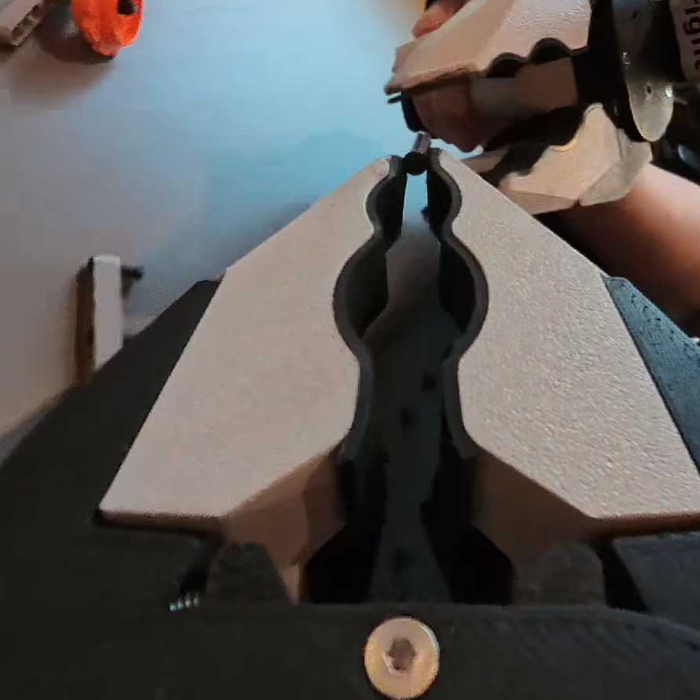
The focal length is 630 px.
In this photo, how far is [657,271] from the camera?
1.360ft

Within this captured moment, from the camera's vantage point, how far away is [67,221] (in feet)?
0.700

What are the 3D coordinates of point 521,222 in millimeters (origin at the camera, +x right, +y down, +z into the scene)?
(30, -23, 103)

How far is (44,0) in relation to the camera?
0.232 m

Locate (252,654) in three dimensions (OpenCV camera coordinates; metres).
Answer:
(-0.007, 0.023, 0.058)

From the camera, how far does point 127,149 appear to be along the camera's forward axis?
0.782ft

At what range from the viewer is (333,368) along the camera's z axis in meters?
0.084

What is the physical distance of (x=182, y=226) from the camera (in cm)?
24.0

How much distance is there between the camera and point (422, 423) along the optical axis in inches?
9.60

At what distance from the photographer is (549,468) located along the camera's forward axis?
0.071 meters

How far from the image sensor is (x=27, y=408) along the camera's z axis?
0.188 metres

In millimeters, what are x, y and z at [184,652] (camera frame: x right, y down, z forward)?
(-12, 22, 59)
